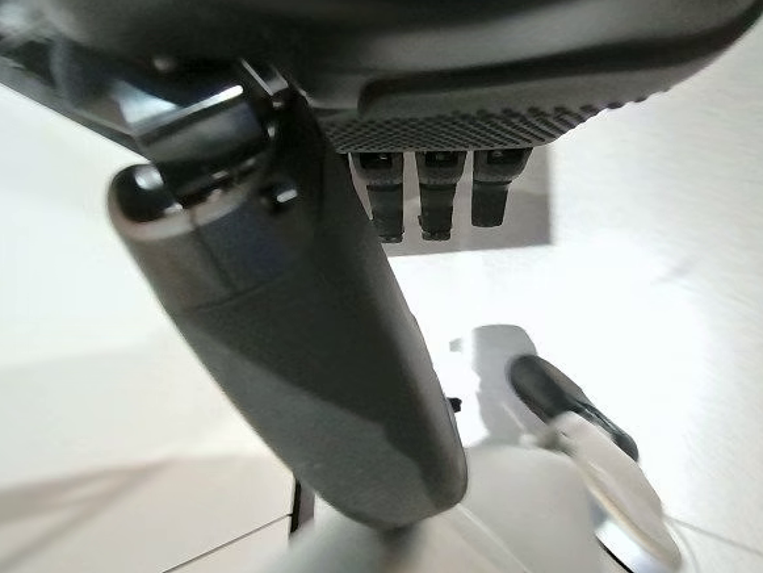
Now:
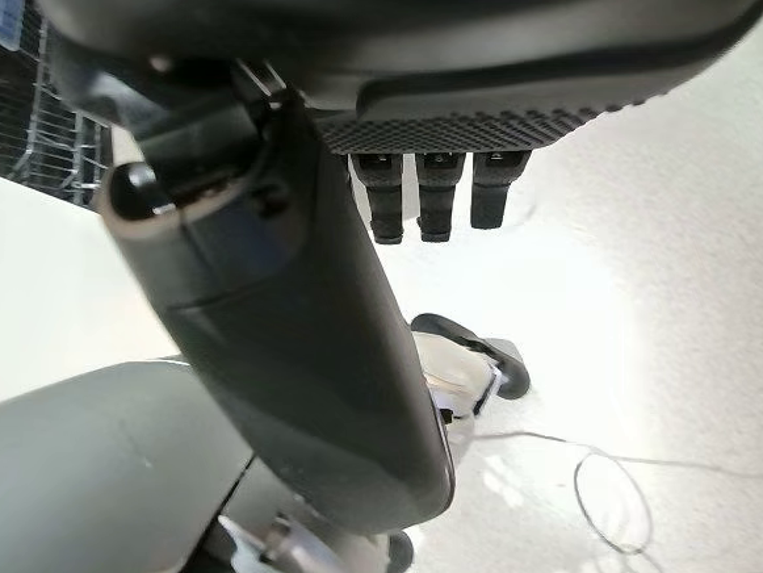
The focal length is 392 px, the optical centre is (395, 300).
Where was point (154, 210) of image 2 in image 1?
on the gripper
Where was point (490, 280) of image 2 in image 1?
[622, 339]
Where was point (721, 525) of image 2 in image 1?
out of view
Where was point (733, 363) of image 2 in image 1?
out of view
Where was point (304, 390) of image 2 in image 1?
on the gripper
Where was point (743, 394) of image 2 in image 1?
out of view
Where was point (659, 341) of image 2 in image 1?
out of view
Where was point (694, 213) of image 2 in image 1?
out of view
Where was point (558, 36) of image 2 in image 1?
on the gripper
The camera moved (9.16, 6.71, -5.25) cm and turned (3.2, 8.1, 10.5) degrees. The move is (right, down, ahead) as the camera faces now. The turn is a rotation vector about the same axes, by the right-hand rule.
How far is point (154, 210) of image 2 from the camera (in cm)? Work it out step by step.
In image 1: it moves with the camera, so can't triangulate
Estimated depth ≈ 5.2 cm
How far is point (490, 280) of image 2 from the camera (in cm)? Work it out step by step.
In image 1: (622, 339)
Lens distortion: small
Without the rotation = (622, 339) rotated by (-3.2, -8.1, -10.5) degrees = (559, 323)
Parallax in x = 559 − 490 = 69 px
Pixels from centre = 559 − 395 = 164 px
Depth = (focal length × move right − pixels from centre × move ahead) / parallax = (392 × 9.16 − 164 × (-5.25)) / 69 = (3590.72 − (-861)) / 69 = 4451.72 / 69 = 64.5 cm
